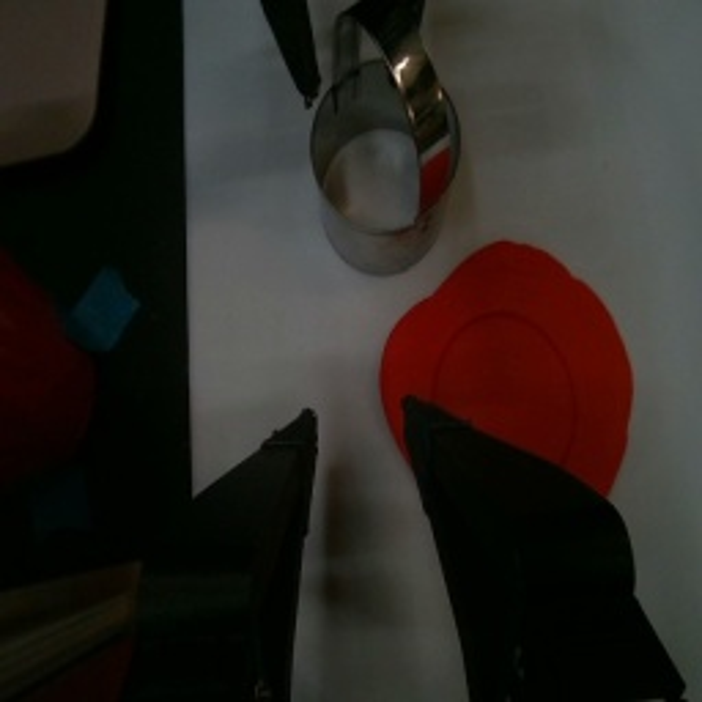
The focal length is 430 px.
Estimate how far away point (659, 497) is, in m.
0.161
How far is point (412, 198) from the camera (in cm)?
18.9
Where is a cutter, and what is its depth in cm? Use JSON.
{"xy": [385, 171], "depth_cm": 19.2}
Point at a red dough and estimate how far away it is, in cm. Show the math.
Location: (508, 371)
Edges: (390, 332), (632, 384)
Size in the image = sqrt((632 - 390)**2 + (384 - 332)**2) = 248 px
Real size ~ 9.5 cm
Distance from the camera = focal length * real size / size in the image = 430 * 9.5 / 248 = 16.5 cm
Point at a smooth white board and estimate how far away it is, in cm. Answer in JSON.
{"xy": [275, 330], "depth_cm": 18.4}
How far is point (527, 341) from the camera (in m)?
0.171
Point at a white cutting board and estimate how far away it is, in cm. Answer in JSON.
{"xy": [275, 303], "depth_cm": 18.6}
